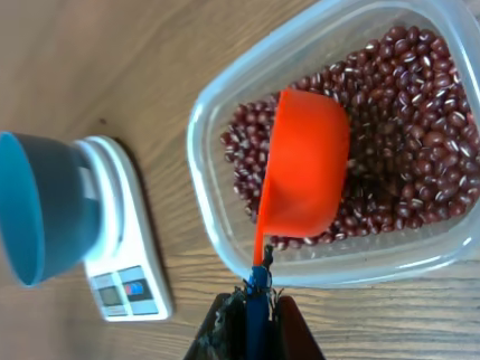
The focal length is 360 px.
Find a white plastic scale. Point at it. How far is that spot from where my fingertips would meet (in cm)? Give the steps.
Where the fingertips would meet: at (265, 314), depth ≈ 9.5 cm
White plastic scale: at (124, 271), depth ≈ 40.5 cm
Forward = object depth − fingertip depth = 40.5 − 9.5 = 31.0 cm
Right of the fingertips ≈ -15.8 cm
Down from the fingertips ≈ 6.6 cm
Distance = √(forward² + right² + down²) = √(31.0² + (-15.8)² + 6.6²) = 35.4 cm
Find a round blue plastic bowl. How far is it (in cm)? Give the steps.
Position in the image: (47, 211)
Opposite edges: (31, 136), (60, 272)
Span in pixels = √((60 − 31)² + (272 − 136)²) = 139 px
True span ≈ 13.9 cm
Distance = focal length × true span / span in pixels = 360 × 13.9 / 139 = 36.0 cm
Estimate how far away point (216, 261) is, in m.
0.330
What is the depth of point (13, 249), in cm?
42.8
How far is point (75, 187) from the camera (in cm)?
36.2
